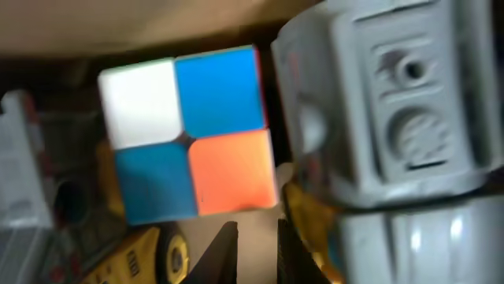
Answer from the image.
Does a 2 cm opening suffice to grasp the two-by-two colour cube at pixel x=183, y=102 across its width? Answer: no
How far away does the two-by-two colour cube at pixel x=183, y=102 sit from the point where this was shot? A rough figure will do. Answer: 8 cm
